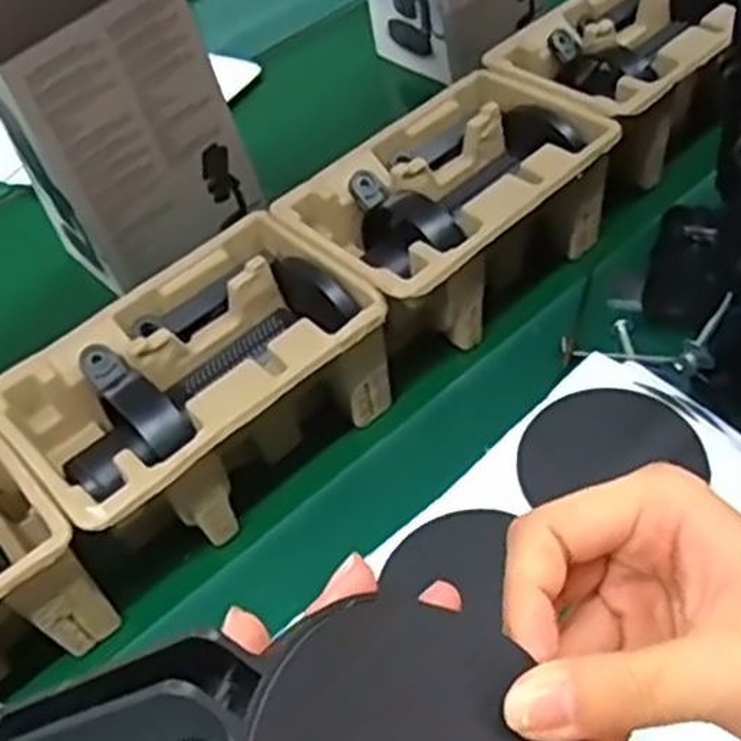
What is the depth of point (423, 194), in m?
0.604
